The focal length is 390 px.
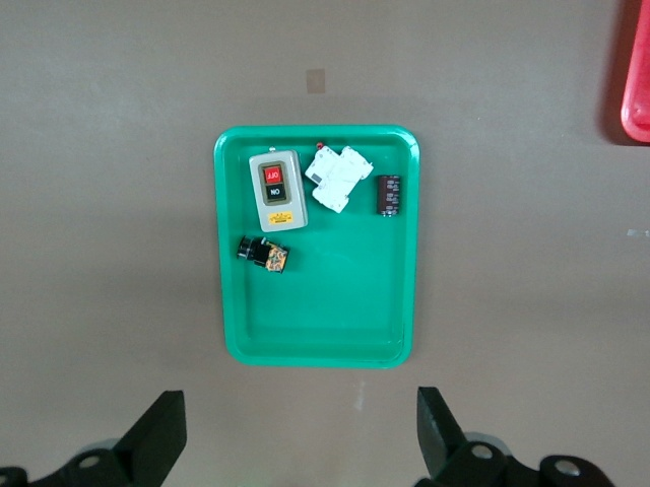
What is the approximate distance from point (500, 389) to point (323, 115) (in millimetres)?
468

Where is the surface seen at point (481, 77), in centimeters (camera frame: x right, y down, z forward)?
(19.2, -21.3, 48.9)

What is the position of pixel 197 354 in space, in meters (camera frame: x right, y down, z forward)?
(-0.199, 0.163, 0.599)

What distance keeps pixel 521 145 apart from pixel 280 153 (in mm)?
308

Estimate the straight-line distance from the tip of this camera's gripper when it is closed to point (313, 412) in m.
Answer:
0.48

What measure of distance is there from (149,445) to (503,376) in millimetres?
567

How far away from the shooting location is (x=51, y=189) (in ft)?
1.82

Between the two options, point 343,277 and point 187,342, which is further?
point 187,342

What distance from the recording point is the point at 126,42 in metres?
0.51

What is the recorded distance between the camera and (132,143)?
534 mm

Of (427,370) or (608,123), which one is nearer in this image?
(608,123)

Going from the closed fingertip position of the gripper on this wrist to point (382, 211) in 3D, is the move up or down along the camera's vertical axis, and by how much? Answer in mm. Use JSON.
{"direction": "up", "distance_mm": 110}

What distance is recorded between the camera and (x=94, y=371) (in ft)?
2.02

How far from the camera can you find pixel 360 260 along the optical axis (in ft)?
1.81

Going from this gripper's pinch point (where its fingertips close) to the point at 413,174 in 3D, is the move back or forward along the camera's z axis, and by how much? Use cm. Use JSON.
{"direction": "forward", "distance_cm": 33.3}

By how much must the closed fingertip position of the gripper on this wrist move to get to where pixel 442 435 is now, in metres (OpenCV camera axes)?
(0.044, -0.007, -0.049)

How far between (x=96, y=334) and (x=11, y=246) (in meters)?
0.18

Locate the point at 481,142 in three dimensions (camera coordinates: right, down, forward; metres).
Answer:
(0.199, -0.136, 0.506)

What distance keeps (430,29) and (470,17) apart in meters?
0.05

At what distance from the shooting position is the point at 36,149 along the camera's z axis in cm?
54.4

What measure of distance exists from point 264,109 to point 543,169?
37.3cm

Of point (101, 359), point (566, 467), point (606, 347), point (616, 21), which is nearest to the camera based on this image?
point (566, 467)

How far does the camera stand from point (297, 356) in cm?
56.4

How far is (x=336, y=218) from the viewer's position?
541 mm

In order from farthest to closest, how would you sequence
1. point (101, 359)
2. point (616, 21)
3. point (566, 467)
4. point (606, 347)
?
point (101, 359) → point (606, 347) → point (616, 21) → point (566, 467)

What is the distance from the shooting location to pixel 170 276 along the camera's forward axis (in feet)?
1.88

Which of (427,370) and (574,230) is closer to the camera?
(574,230)
